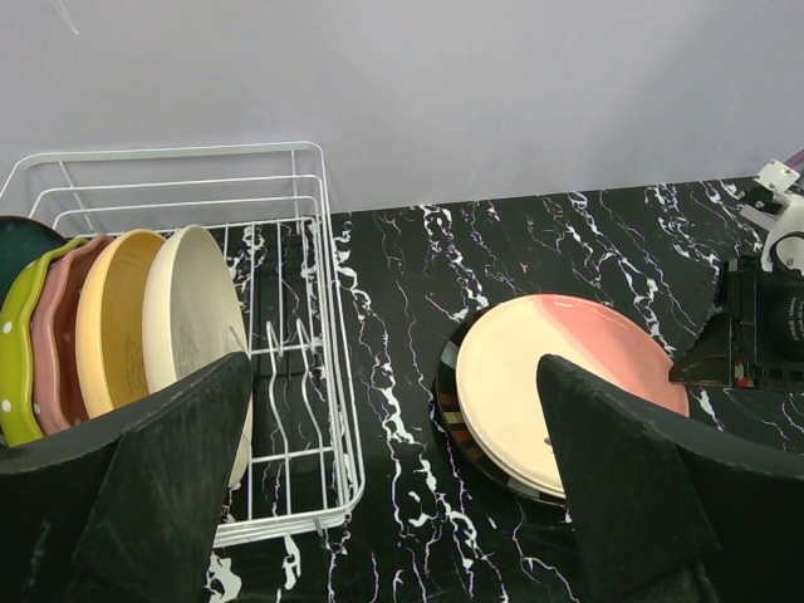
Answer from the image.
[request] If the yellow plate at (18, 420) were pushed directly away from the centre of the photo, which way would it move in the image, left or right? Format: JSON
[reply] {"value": "left"}
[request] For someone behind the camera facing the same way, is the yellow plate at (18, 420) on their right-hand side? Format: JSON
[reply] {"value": "no"}
